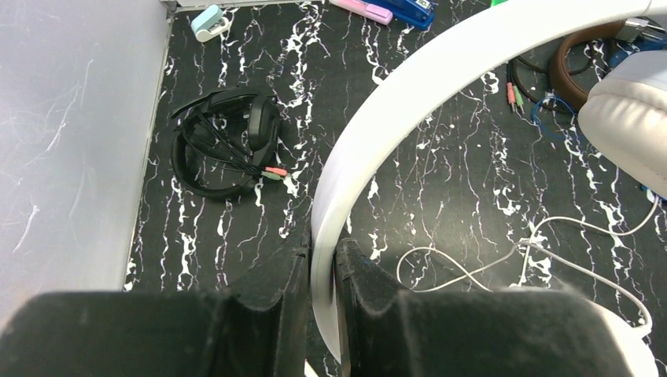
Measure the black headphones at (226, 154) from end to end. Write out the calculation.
Physical span ≈ 16.1 cm
Edge pixels: (223, 90), (229, 198)
Span in pixels = √((229 - 223)² + (198 - 90)²) = 108 px
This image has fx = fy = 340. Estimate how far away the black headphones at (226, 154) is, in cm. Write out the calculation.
Distance = focal length × physical span / span in pixels = 340 × 16.1 / 108 = 50.7 cm
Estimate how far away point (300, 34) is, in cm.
59.9
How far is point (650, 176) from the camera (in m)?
0.111
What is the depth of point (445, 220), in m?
0.482
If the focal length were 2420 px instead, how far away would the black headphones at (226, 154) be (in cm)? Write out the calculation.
Distance = focal length × physical span / span in pixels = 2420 × 16.1 / 108 = 360.8 cm
